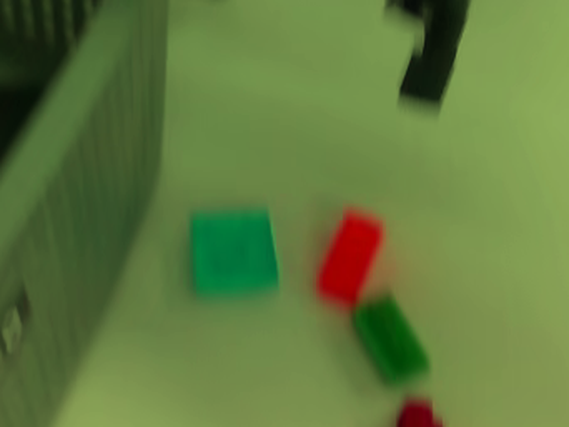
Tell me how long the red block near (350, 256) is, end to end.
3.4cm

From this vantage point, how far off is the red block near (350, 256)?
38.2cm

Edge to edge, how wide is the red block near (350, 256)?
1.6cm

